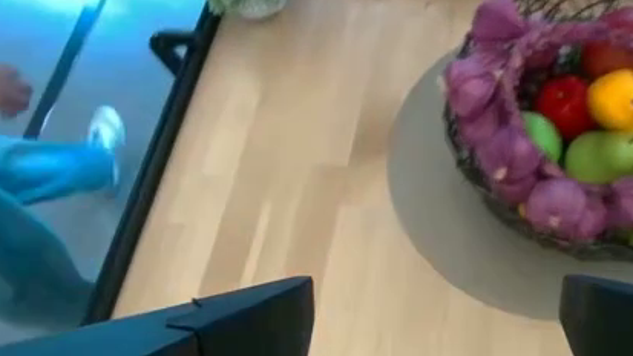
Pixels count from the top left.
Of point 34,8 and the red apple @ 566,100, the more remote from the camera is point 34,8.
Of the basket @ 615,108 and point 212,177, nearest the camera position is the basket @ 615,108.
Between point 544,111 and point 587,307, the more distant from the lens is point 544,111.
The distance from the camera to point 157,172 comes out to 26 inches.
The photo places point 572,232 at a depth of 15 inches.
The depth at point 431,335 is 19 inches.
